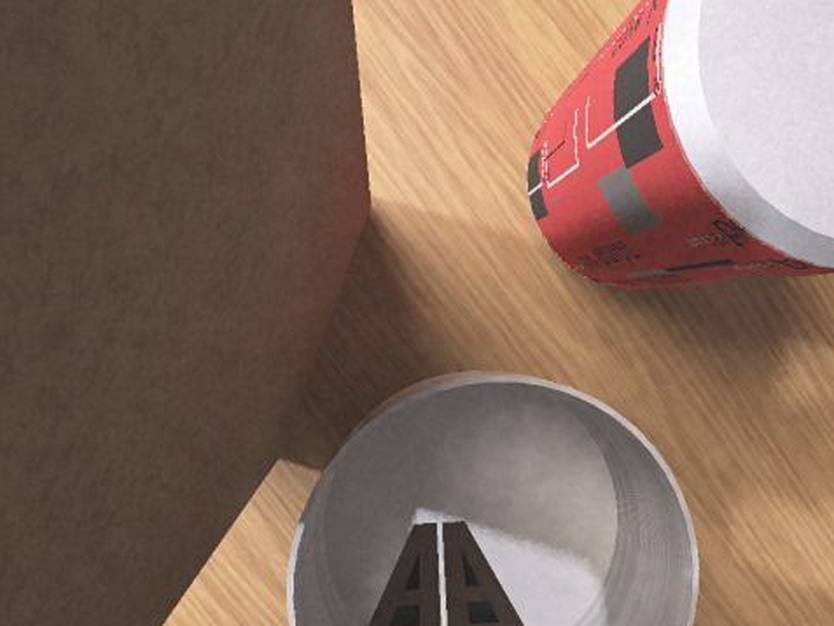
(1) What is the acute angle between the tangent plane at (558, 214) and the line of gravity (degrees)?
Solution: 0 deg.
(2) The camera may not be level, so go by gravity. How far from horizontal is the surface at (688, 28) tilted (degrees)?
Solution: 45 deg.
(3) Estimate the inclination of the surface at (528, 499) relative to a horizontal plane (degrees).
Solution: 0 deg.
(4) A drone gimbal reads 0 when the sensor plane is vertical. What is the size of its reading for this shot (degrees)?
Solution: 87 deg.
